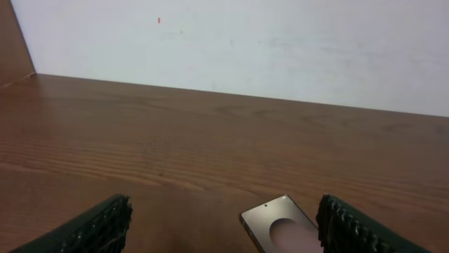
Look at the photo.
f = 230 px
Distance from the fingertips to the phone seen at column 278, row 226: 209mm.
